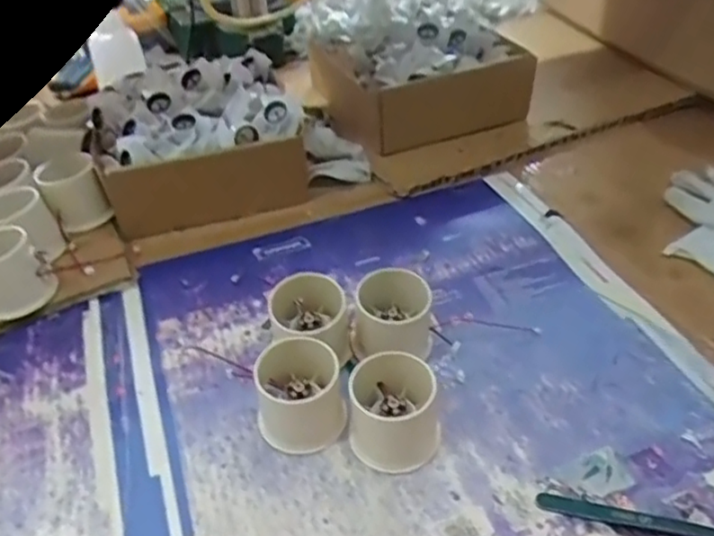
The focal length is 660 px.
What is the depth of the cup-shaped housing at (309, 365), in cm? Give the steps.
Edge pixels: (299, 336), (299, 453)
True span ≈ 7.4 cm
Span in the image = 453 - 336 = 117 px
Depth = focal length * true span / span in the image = 660 * 7.4 / 117 = 41.7 cm
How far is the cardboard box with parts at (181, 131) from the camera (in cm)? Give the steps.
Edge pixels: (81, 145), (304, 147)
True span ≈ 21.4 cm
Span in the image = sqrt((304 - 81)^2 + (147 - 145)^2) = 223 px
Depth = focal length * true span / span in the image = 660 * 21.4 / 223 = 63.3 cm
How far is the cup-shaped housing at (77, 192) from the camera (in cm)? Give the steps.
Edge pixels: (57, 156), (88, 231)
True span ≈ 7.2 cm
Span in the image = sqrt((88 - 57)^2 + (231 - 156)^2) = 81 px
Depth = focal length * true span / span in the image = 660 * 7.2 / 81 = 58.7 cm
